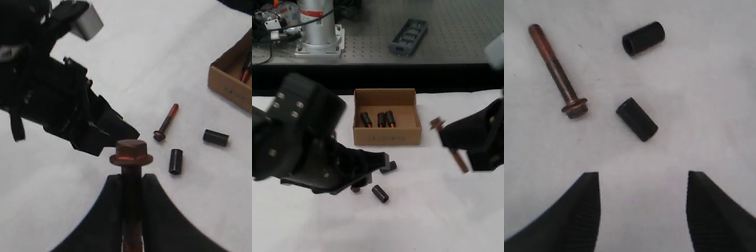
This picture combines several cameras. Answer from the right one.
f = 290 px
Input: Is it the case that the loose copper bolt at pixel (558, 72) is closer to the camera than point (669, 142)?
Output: Yes.
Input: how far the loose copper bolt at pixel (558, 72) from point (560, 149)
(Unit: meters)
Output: roughly 0.059 meters
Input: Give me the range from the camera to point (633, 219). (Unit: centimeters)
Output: That's 23.7 centimeters.
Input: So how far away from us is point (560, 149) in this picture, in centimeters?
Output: It's roughly 22.3 centimeters from the lens.
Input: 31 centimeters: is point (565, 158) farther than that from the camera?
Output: No.
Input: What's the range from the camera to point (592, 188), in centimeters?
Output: Close to 10.3 centimeters.
